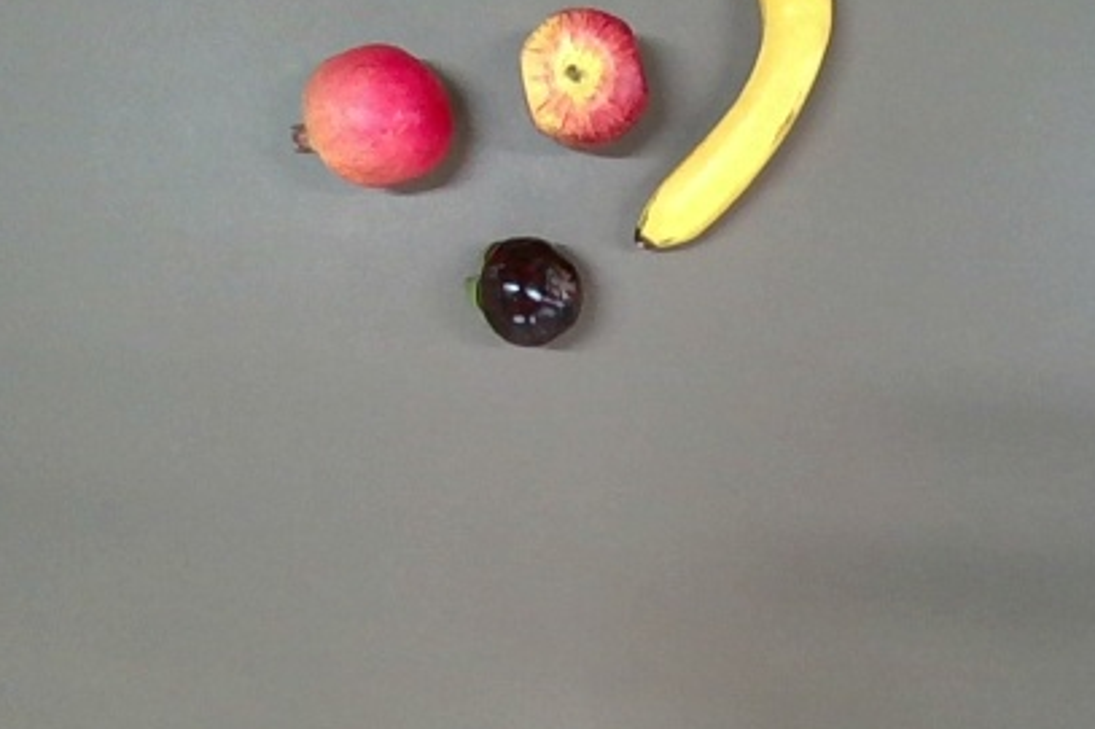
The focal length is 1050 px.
Suppose the image is rotated 180 degrees. Which of the small dark fruit at 531,289 or the banana at 762,76 would end up nearer the bottom edge?
a) the small dark fruit
b) the banana
b) the banana
Cutting a strip off one side of this photo to lose the small dark fruit at 531,289 but keep the banana at 762,76, which side should I cut, left or right?
a) right
b) left
b) left
To retreat from the plain red round fruit at 380,119, should a gripper at the image's centre head right or left in the picture?
a) right
b) left
a) right
Rejecting the object shown lower in the frame, which of the banana at 762,76 or the small dark fruit at 531,289 would be chosen?
a) the small dark fruit
b) the banana
b) the banana
